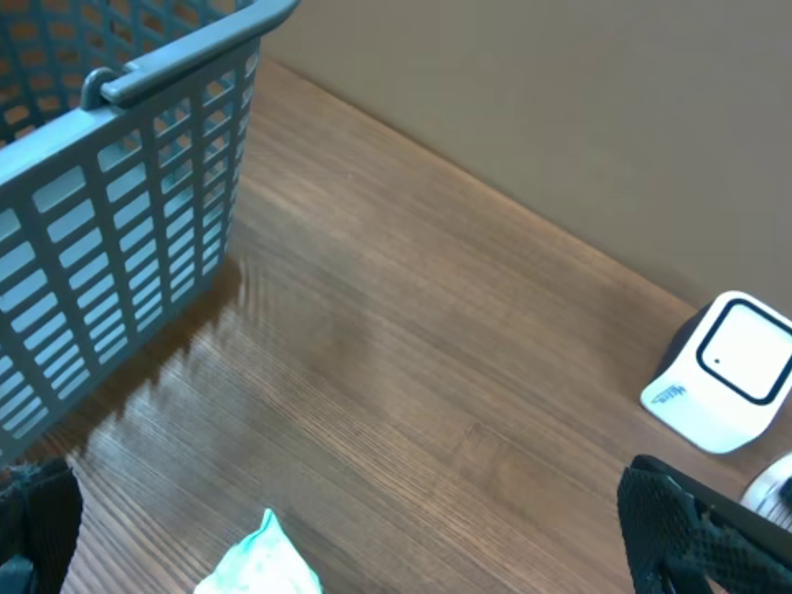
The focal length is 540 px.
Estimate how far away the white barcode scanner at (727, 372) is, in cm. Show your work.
Actual size ≈ 14.2 cm
Opposite edges: (687, 438), (768, 306)
Apparent size = √((768 − 687)² + (438 − 306)²) = 155 px
Distance from the camera = focal length × actual size / apparent size = 540 × 14.2 / 155 = 49.5 cm
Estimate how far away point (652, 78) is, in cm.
47.3
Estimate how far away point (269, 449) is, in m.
0.43
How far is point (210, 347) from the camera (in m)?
0.47
